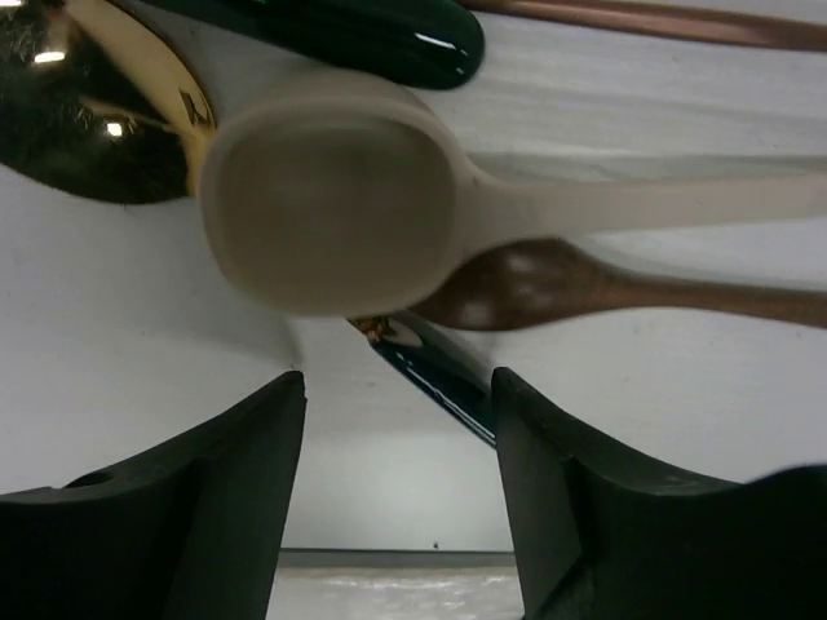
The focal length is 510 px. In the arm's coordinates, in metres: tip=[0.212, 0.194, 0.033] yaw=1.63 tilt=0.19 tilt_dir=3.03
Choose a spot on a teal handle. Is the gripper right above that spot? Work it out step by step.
Teal handle: pixel (420, 44)
Going straight down, the gripper lands at: (397, 367)
Gap right in the picture ~ 0.007 m
Gap up in the picture ~ 0.089 m
Picture right, in the arm's axes = (cos(yaw), sin(yaw)) = (cos(1.63), sin(1.63)) = (-0.059, 0.998)
Picture up, in the arm's axes = (-sin(yaw), cos(yaw)) = (-0.998, -0.059)
Move = gap right * picture right + gap up * picture up = 0.007 * (-0.059, 0.998) + 0.089 * (-0.998, -0.059) = (-0.089, 0.002) m
Goal = tip + move = (0.212, 0.194) + (-0.089, 0.002) = (0.123, 0.196) m
Length of the move = sqrt((-0.089)**2 + 0.002**2) = 0.089 m
Lined up (within 0.02 m)? 0.089 >= 0.02, so no
